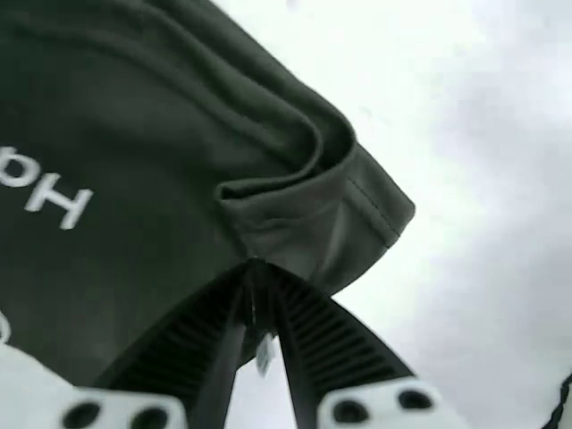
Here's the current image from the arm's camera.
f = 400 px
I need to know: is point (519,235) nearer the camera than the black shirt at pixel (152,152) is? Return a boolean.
False
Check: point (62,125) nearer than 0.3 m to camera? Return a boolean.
True
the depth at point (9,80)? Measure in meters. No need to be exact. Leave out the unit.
0.15
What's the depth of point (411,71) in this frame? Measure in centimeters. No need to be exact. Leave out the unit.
15
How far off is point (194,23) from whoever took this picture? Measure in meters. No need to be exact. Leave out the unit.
0.14
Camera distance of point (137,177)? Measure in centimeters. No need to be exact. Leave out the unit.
16
